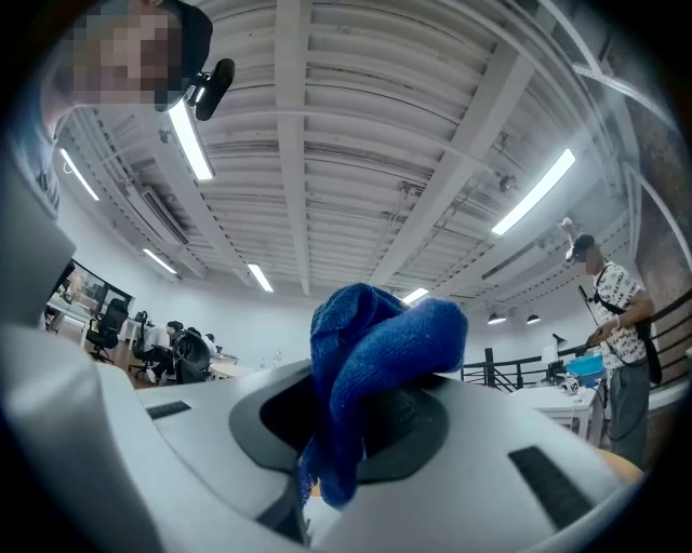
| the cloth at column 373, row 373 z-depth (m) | 0.07 |
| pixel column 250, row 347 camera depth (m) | 3.21 |
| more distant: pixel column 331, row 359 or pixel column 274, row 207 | pixel column 274, row 207 |
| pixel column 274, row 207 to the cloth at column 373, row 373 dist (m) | 2.51 |
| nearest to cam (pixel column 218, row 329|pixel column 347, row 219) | pixel column 347, row 219 |
